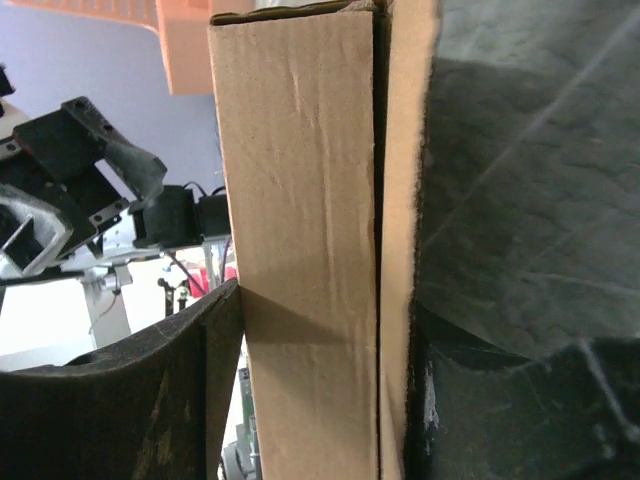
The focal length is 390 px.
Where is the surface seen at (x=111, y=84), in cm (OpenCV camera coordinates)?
(-38.3, -27.1, 69.0)

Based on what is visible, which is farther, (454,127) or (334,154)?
(454,127)

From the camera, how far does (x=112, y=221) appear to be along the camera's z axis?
33.0 centimetres

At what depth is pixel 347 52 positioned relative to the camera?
102 millimetres

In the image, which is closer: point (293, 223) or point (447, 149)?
point (293, 223)

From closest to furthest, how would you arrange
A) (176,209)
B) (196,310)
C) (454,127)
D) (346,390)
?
(196,310) < (346,390) < (454,127) < (176,209)

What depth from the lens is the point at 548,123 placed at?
113mm

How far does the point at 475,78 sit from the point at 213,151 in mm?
769

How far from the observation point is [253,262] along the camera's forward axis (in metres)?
0.124

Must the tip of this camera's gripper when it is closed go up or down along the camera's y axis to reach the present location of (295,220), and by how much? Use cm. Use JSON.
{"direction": "up", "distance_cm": 2.2}

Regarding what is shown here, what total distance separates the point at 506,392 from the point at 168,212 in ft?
1.727

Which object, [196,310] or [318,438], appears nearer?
[196,310]

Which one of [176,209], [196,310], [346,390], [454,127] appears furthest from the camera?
[176,209]

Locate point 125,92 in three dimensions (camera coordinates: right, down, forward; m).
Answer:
(-0.366, -0.262, 0.706)

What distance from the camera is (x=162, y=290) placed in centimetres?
152.0

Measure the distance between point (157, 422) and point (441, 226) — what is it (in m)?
0.130

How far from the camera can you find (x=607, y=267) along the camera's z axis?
104 mm

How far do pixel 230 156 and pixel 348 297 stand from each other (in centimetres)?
5.5

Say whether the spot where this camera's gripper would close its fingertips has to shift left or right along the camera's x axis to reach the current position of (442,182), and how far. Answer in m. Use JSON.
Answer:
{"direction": "right", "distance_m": 0.051}

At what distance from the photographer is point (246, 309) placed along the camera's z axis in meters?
0.129

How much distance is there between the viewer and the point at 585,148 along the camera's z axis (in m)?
0.104

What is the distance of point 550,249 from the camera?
0.119 m

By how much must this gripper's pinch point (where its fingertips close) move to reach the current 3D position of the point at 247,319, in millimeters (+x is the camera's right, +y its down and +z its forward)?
(-23, 10, -20)

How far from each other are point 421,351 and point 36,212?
263 mm

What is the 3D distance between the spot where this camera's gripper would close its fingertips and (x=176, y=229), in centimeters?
42.2

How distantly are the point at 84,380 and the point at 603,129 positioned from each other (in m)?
0.122

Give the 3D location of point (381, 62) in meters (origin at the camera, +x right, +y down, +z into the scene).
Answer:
(0.015, -0.048, 0.107)
